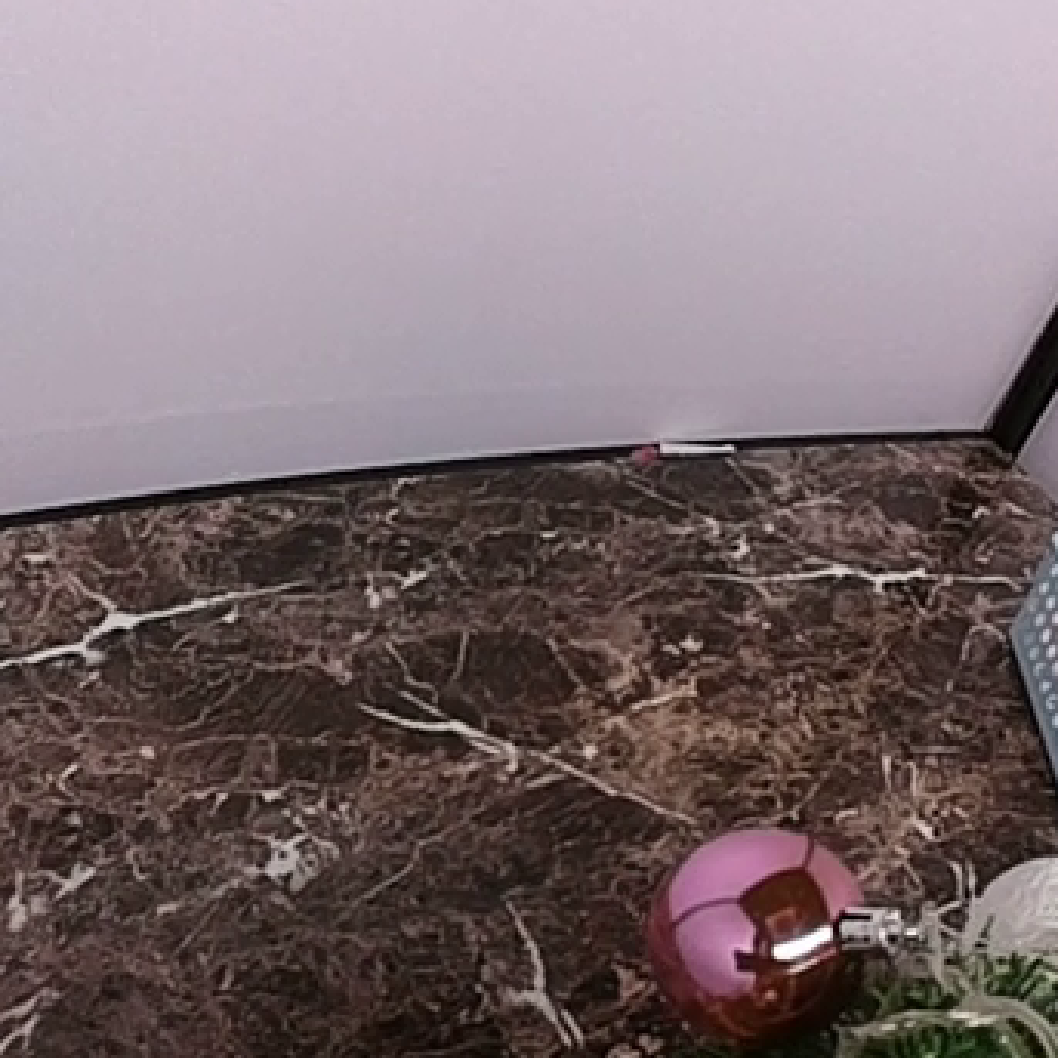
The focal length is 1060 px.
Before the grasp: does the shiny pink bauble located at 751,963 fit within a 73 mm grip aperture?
yes
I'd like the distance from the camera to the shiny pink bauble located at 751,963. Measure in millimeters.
201 mm.
